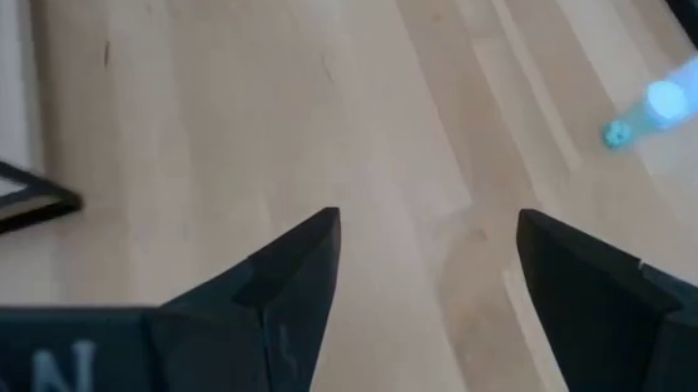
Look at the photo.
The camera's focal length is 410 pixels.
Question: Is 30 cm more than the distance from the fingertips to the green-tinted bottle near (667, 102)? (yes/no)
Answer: yes

